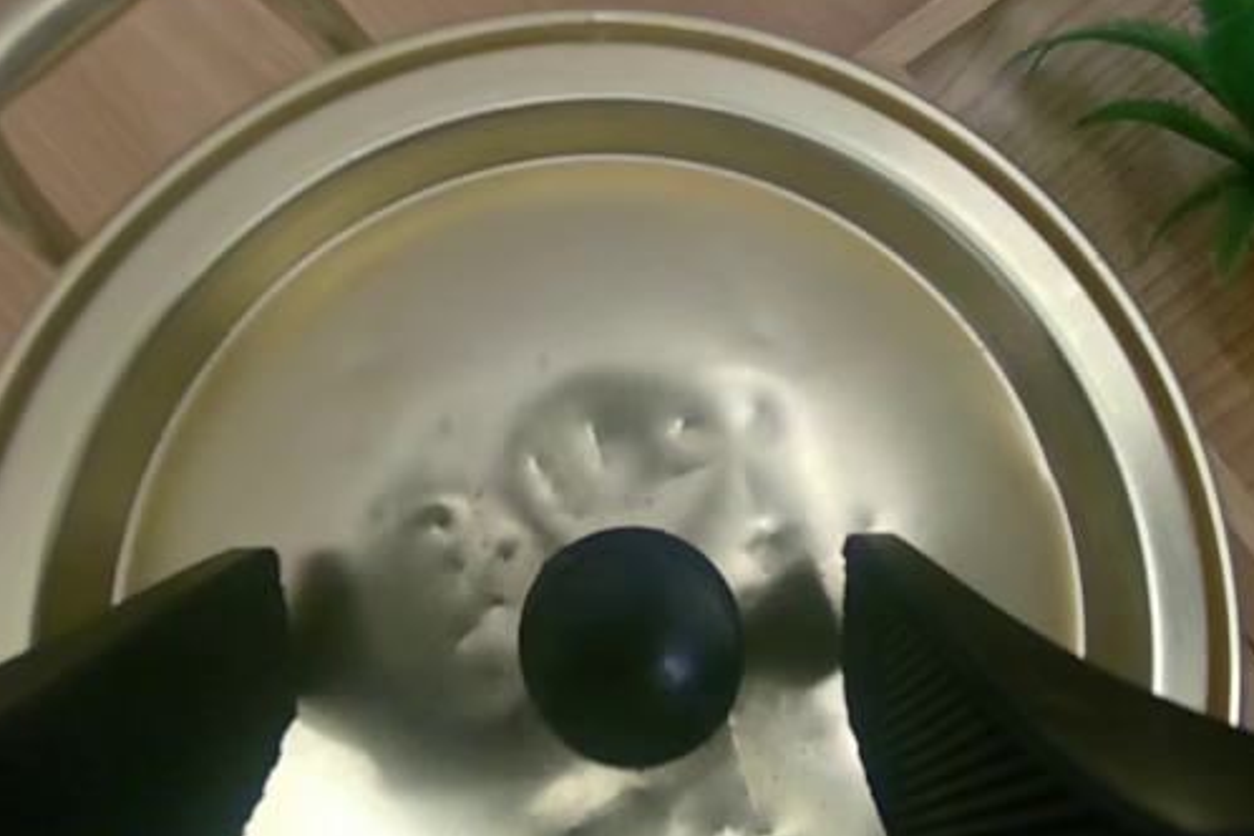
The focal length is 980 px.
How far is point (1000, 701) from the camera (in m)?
0.075
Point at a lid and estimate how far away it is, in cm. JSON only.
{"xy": [618, 298], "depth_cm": 13.7}
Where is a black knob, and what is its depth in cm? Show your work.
Position in the image: (633, 645)
Edge pixels: (632, 527), (632, 769)
Span in the image = 769 − 527 = 242 px
Actual span ≈ 2.6 cm
Distance from the camera = focal length × actual span / span in the image = 980 × 2.6 / 242 = 10.5 cm
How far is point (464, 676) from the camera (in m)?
0.124
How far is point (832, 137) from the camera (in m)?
0.142
